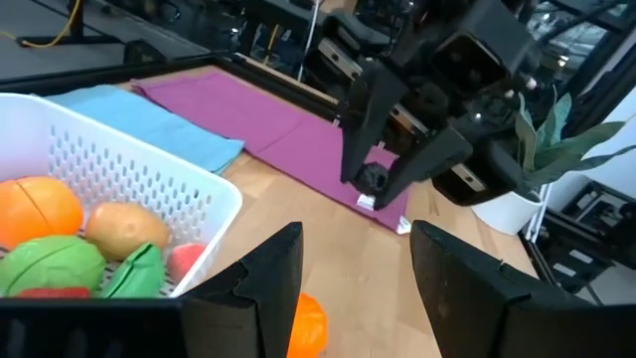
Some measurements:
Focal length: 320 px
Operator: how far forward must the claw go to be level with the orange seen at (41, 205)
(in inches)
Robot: About 3.6 inches
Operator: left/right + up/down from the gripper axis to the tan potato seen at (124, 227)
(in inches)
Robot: Left by 6.1 inches, down by 2.2 inches
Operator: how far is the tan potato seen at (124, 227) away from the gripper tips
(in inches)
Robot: About 7.9 inches
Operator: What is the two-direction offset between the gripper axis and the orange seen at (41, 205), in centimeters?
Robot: Left by 19.3 centimeters, down by 2.9 centimeters
